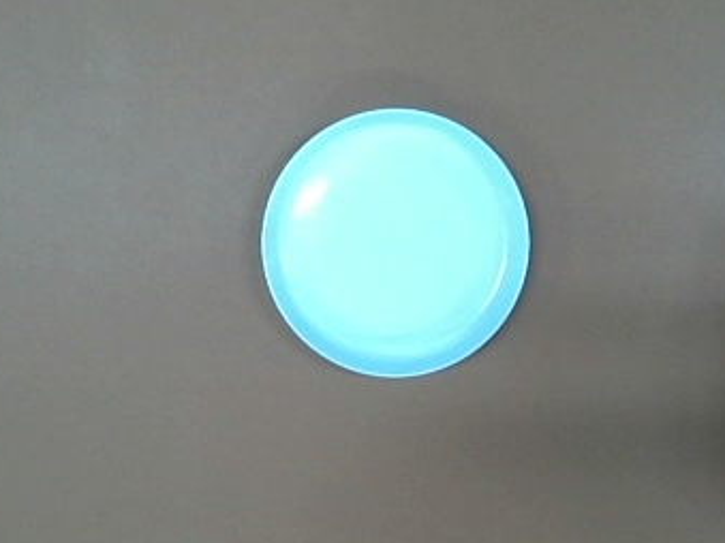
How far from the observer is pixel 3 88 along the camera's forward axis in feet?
1.97

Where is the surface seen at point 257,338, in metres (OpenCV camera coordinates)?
(-0.076, 0.050, 0.604)

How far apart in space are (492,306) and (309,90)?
20.0cm

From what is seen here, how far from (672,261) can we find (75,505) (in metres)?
0.47

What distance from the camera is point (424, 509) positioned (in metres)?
0.61

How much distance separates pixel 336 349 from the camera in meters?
0.59

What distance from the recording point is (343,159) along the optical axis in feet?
1.92

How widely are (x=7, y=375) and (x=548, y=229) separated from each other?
40.9 centimetres

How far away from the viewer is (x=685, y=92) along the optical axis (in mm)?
588

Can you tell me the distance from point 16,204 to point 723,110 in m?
0.51

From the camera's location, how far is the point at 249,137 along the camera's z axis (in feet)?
1.96

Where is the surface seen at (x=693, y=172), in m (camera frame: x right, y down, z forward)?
(0.237, -0.070, 0.590)

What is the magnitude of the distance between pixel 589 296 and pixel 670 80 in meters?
0.16

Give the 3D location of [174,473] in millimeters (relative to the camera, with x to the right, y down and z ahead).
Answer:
(-140, 151, 610)

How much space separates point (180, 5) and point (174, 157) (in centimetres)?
10.5

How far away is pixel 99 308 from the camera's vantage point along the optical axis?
606 mm

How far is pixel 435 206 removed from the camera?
0.59m

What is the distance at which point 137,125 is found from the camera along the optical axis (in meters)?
0.60
